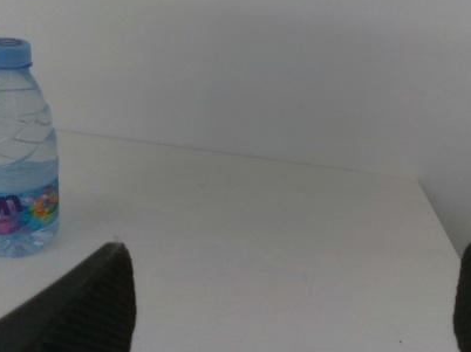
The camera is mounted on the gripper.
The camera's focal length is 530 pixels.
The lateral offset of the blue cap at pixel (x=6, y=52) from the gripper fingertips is 19 cm left.
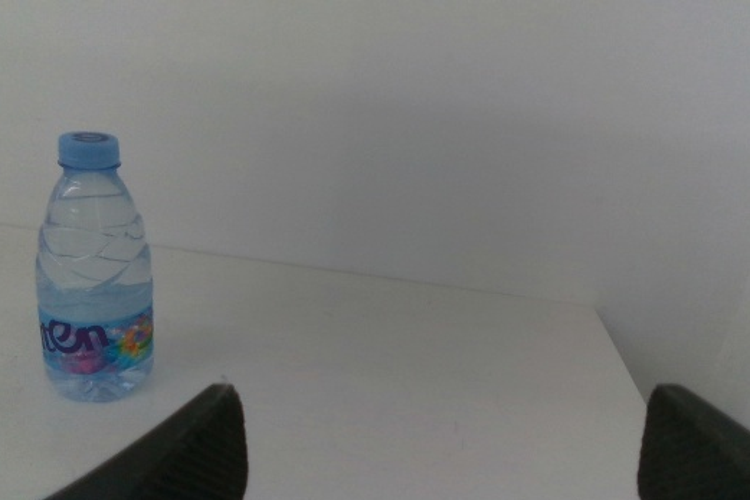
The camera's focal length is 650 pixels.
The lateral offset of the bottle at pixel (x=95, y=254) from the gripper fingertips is 19 cm left.
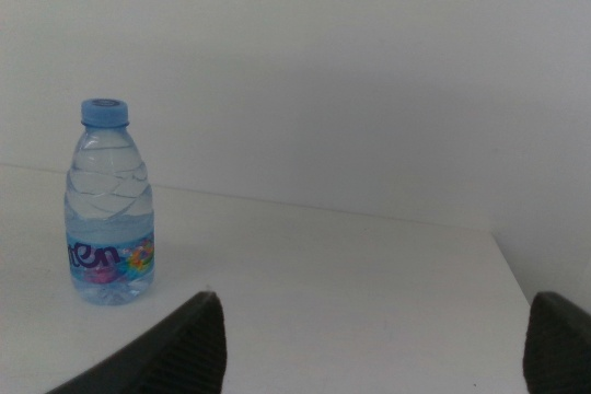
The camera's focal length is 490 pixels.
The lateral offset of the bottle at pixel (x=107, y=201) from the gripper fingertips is 19 cm left.
